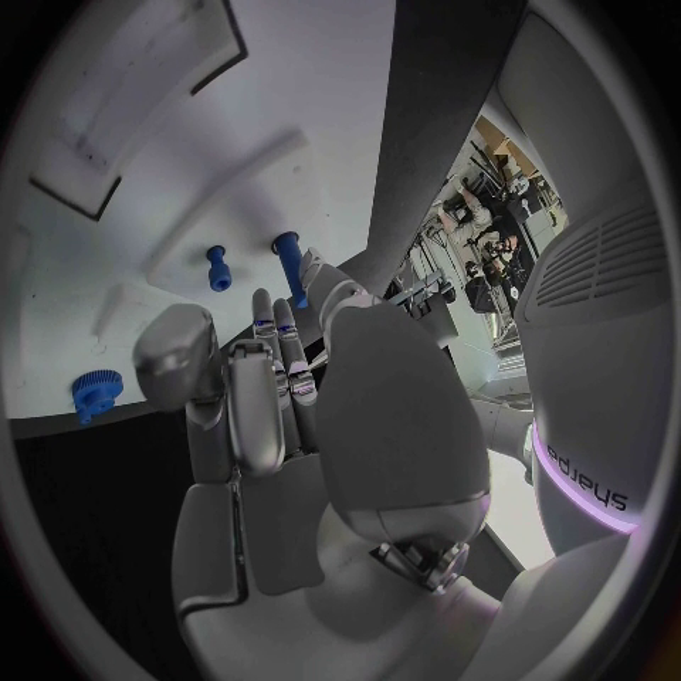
At what distance from the camera does the blue peg seen at (291, 261) appear in m? Format: JSON
=> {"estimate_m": 0.117}
Check the photo: how much farther is the point at (369, 193) than the smaller peg seen at (217, 267) in m? Format: JSON
=> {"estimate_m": 0.047}
depth from camera for the point at (281, 236)
Measure in m. Format: JSON
=> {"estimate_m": 0.122}
How far away does the point at (341, 149) sit from the point where this was shot in m? Format: JSON
=> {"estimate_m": 0.090}
From this vantage point, how far off is the point at (388, 256) in m? Format: JSON
=> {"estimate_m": 0.302}
Is the point at (344, 213) or the point at (307, 142) the nearer one? Format: JSON
=> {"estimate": "point at (307, 142)"}
The blue peg seen at (291, 261) is how far from the smaller peg seen at (217, 267) in m? Format: JSON
=> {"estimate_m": 0.046}
